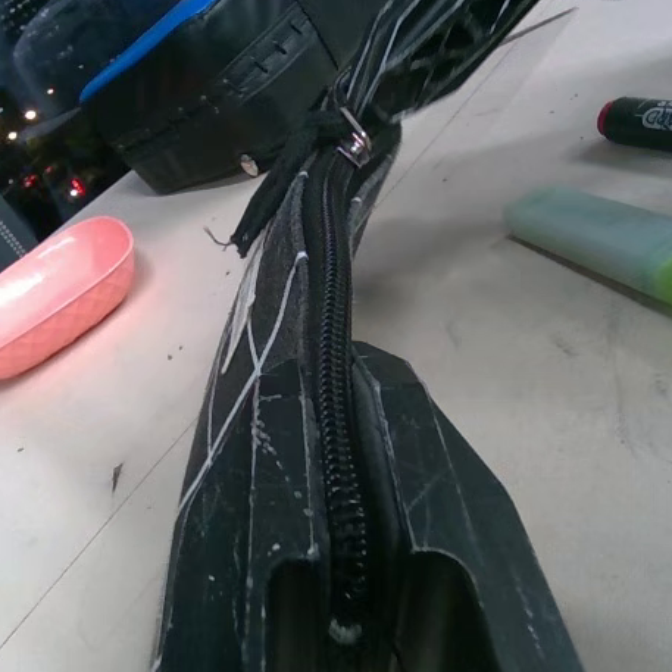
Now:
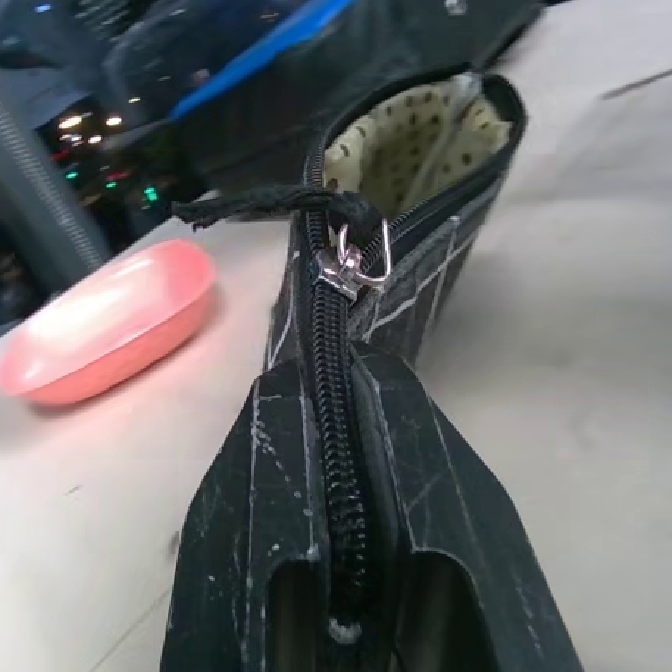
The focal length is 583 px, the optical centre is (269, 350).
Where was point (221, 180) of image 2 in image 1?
[137, 156]
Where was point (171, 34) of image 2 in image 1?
[78, 20]
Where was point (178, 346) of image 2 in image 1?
[109, 314]
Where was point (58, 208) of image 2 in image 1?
out of view
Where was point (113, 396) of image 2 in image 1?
[51, 366]
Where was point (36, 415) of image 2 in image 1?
out of view
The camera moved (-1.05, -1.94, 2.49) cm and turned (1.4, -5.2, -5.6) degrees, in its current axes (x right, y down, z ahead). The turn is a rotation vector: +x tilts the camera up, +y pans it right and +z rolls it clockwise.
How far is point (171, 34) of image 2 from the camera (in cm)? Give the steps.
Match in image 1: (78, 20)
Lens distortion: too large to triangulate
Depth: about 97.1 cm
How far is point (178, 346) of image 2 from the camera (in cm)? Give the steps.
Match in image 1: (109, 314)
Lens distortion: small
Without the rotation = (109, 314) rotated by (-1.4, 5.2, 5.6) degrees = (168, 316)
Disparity in y = 316 - 346 = -30 px
Pixels from centre = 316 - 350 = -34 px
Depth = (focal length * move down - pixels from centre * move ahead) / disparity = (583 * (-1.94) - (-34) * 2.49) / (-30) = (-1131.02 - (-84.66)) / (-30) = -1046.36 / (-30) = 34.9 cm
